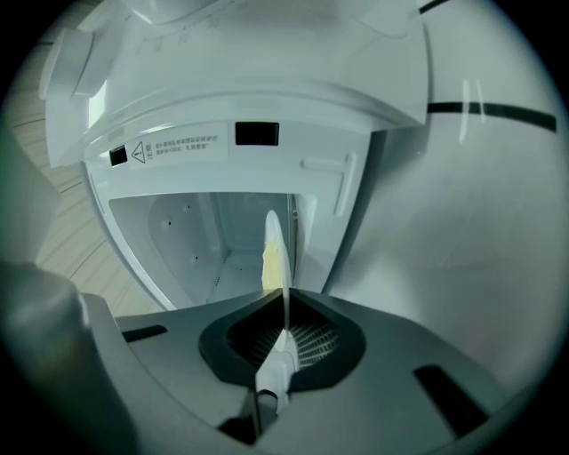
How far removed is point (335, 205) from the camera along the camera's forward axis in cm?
8.2

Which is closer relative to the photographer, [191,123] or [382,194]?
[191,123]

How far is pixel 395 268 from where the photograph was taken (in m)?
0.07

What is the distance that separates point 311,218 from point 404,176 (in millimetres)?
64

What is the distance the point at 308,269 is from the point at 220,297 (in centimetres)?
27.6

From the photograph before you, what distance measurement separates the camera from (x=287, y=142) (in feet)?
0.20

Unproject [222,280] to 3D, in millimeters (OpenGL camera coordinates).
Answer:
(-167, -146, -324)

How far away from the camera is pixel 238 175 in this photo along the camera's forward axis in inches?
2.72

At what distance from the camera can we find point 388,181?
0.07 metres

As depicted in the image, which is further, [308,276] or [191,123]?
[308,276]

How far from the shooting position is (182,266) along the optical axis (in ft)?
0.65

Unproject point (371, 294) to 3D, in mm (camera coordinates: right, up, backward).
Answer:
(67, -54, -87)

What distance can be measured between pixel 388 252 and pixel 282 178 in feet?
0.27

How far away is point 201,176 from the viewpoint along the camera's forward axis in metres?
0.07

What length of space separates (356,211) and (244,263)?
0.36 m

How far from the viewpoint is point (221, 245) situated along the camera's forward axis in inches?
14.89

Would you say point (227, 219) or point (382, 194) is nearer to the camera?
point (382, 194)

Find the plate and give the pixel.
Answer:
(274, 245)
